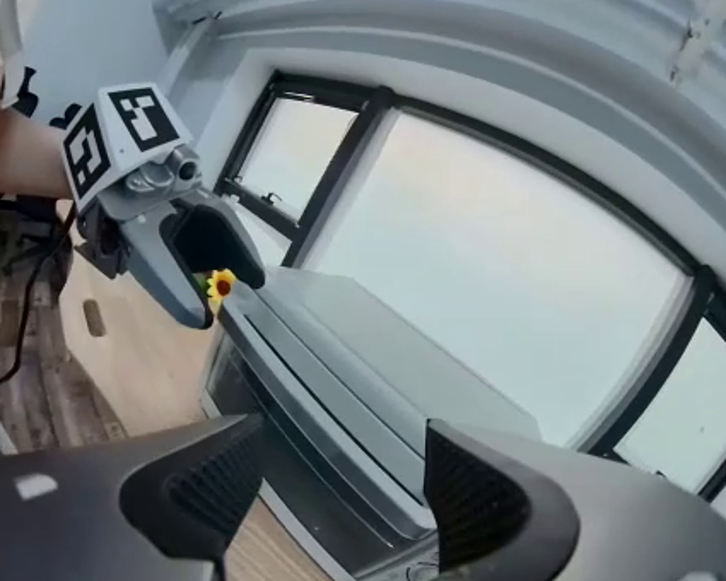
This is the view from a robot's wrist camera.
The range from the camera to the spot at pixel (325,72) is 1.239 m.
The camera's distance to the spot at pixel (323,303) comes out to 0.314 m.
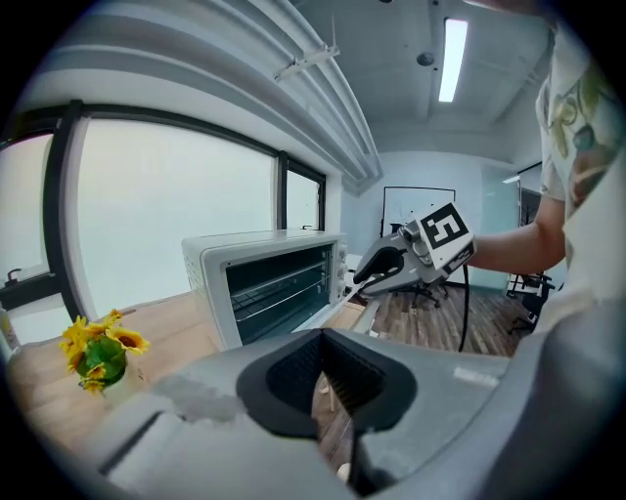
The range from the camera to the spot at pixel (183,232) is 0.790 m.
The camera's distance to the spot at pixel (404,298) comes out to 1.929 m.
